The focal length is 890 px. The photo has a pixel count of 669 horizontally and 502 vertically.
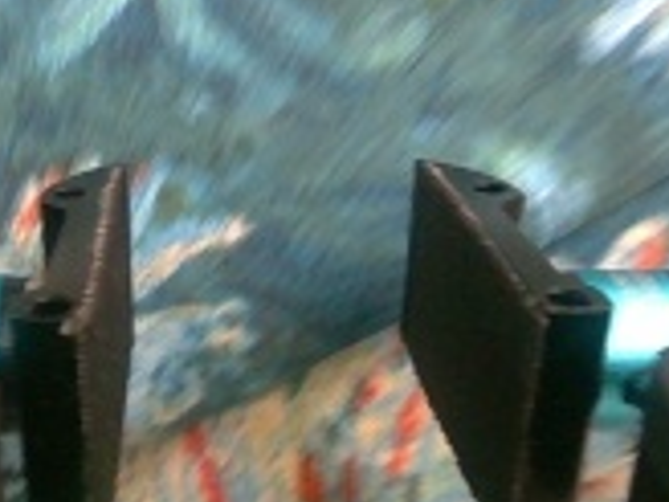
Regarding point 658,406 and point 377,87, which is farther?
point 377,87

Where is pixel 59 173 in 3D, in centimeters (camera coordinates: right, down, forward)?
(-4.3, -1.2, 13.2)

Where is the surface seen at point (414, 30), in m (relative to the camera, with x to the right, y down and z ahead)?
(0.012, -0.036, 0.150)

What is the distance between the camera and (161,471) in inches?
4.71

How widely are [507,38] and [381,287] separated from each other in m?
0.049

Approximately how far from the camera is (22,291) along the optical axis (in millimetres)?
80

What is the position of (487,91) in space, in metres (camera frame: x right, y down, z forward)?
(0.024, -0.025, 0.148)

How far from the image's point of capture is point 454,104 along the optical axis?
5.73 inches

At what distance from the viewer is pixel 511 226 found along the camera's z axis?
3.83 inches

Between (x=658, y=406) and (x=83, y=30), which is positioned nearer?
(x=658, y=406)

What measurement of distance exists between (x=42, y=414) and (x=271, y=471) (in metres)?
0.050

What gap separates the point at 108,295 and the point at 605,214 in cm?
8.7

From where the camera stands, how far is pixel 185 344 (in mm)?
125

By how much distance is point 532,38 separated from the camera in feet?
0.502

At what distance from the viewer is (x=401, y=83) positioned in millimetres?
145

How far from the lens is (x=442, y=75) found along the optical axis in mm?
147

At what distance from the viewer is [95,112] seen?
0.449 ft

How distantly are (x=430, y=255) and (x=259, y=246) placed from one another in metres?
0.032

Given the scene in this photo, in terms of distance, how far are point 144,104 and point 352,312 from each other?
46 mm
